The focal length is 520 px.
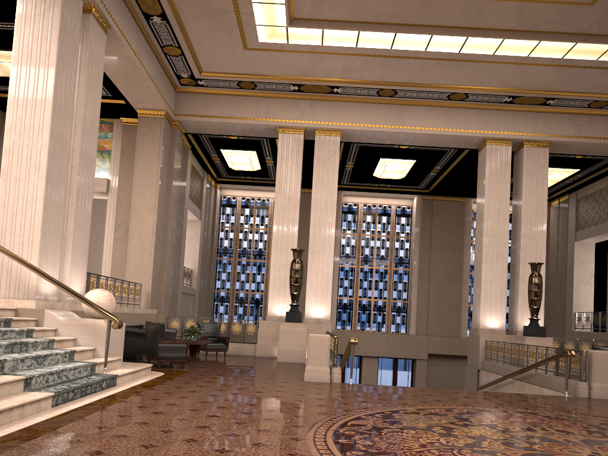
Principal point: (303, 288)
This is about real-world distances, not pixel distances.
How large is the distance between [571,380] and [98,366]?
25.6 feet

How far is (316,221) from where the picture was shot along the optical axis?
47.3ft

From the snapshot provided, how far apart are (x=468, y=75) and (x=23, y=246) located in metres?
10.8

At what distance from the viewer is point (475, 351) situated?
1423 centimetres

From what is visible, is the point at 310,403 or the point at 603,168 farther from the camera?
the point at 603,168

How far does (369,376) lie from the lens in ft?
67.8

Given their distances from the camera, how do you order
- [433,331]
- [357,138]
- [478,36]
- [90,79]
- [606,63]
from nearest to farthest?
[90,79] → [478,36] → [606,63] → [357,138] → [433,331]

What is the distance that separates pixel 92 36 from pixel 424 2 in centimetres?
634

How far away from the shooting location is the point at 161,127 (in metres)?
13.9

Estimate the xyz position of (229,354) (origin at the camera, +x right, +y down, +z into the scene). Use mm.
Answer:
(-1985, 1777, 13936)

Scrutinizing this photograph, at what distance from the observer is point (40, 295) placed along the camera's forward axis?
7.99m

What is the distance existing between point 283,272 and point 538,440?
9.81 metres

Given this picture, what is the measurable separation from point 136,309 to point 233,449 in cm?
913

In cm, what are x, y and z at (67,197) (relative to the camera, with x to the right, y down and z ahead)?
(-406, -156, 900)

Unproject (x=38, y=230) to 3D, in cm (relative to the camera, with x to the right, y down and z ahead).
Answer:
(-401, -88, 791)

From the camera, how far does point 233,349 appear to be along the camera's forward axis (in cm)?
1407

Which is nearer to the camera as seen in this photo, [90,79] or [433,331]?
[90,79]

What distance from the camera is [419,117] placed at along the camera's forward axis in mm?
14399

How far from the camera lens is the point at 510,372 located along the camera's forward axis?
11887 millimetres

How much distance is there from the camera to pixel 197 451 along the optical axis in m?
3.94

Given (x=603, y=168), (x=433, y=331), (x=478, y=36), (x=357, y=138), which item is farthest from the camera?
(x=433, y=331)

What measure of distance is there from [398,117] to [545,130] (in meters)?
4.07
